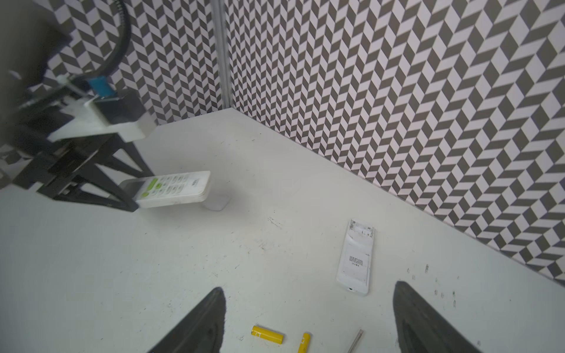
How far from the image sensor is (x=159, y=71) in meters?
0.608

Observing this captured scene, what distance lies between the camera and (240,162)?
54.4cm

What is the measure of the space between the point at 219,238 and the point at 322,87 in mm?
440

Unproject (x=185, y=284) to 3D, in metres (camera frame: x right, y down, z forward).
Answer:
(-0.174, 0.144, 0.299)

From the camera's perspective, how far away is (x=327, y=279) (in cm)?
33.6

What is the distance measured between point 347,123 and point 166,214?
47.3 centimetres

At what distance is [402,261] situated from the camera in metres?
0.383

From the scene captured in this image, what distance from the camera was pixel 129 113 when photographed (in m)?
0.217

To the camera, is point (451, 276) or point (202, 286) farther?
point (451, 276)

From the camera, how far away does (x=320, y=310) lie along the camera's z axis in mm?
299

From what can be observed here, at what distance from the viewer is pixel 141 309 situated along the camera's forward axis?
0.881 feet

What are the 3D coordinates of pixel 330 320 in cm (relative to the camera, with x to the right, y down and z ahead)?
(4.4, 18.9, 29.1)

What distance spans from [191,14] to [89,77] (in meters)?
0.575

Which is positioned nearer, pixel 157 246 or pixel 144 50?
pixel 157 246

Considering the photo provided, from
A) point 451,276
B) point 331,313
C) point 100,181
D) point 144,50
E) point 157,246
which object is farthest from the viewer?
point 144,50

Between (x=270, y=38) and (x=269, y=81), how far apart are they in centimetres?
11.1

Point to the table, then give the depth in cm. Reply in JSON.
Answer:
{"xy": [271, 259], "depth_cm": 34.9}

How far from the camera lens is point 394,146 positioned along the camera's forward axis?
0.490 m
